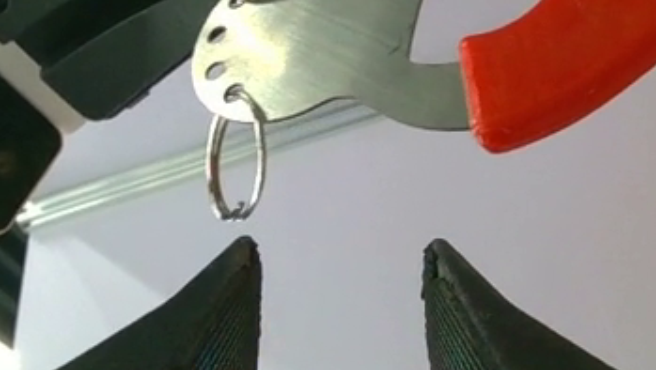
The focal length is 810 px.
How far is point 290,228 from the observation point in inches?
39.57

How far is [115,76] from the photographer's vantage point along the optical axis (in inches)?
8.58

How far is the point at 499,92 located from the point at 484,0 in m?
0.887

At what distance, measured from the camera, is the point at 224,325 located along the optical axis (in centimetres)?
10.7

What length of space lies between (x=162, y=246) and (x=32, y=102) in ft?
2.635

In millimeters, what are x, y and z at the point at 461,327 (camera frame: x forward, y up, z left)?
(106, -18, -17)

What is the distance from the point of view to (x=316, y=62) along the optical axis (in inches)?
5.26

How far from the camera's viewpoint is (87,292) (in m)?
1.033

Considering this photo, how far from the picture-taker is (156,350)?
3.69 inches

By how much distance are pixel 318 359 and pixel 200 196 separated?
0.289 m

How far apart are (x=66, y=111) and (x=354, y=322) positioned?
67.8 cm

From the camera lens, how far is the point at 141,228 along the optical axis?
1.061 m

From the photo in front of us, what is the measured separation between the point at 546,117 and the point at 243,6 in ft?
0.220

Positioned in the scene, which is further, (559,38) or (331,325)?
(331,325)

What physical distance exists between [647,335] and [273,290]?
1.358 feet

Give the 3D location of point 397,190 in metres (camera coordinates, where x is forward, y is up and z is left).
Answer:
(0.982, -0.006, -0.084)

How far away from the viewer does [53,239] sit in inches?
43.25

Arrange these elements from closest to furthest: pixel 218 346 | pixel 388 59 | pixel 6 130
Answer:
pixel 218 346
pixel 388 59
pixel 6 130

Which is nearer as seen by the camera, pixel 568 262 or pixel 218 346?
pixel 218 346

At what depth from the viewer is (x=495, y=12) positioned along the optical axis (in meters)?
0.969

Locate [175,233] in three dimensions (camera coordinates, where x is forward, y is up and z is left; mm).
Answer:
(1038, -61, 192)

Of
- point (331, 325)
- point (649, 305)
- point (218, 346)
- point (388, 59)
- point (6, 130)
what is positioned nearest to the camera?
point (218, 346)

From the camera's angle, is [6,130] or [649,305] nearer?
[6,130]
